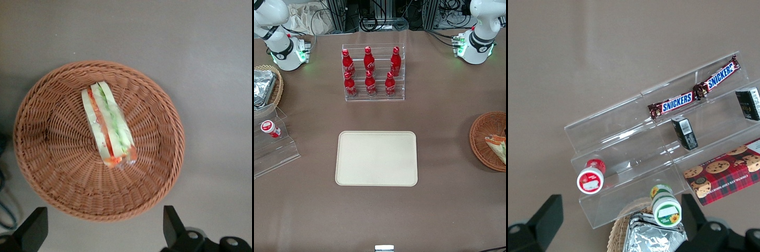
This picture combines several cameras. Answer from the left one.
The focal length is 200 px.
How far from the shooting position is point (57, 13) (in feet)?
1.155

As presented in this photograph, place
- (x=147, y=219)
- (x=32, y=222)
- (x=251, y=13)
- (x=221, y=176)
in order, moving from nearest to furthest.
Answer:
(x=32, y=222) < (x=251, y=13) < (x=221, y=176) < (x=147, y=219)

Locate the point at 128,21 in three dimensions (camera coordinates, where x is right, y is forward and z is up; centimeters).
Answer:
(0.4, 34.9, 17.8)

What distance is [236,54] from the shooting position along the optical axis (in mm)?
351

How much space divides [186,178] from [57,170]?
0.257 metres

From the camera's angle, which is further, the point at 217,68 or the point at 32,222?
the point at 217,68

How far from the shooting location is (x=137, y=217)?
438mm

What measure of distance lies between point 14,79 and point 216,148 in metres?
0.404

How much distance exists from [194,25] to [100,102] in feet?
0.687

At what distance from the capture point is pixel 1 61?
1.232 ft

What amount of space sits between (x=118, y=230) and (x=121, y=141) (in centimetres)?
26.0

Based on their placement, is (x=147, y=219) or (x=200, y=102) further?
(x=147, y=219)

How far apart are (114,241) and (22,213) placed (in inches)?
8.27

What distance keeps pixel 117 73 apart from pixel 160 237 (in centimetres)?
36.3

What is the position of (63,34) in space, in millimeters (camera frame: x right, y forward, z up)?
(-109, 359, 159)

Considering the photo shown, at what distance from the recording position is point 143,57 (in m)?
0.360

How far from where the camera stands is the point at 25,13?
0.355 meters

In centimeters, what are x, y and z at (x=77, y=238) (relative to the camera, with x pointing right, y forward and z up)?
(-10.9, 45.8, -25.4)

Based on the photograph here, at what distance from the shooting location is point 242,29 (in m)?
0.341

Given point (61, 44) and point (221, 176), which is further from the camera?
point (221, 176)

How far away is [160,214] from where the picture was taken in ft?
1.417

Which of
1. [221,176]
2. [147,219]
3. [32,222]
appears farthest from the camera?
[147,219]

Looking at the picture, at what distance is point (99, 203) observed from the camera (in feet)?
1.288
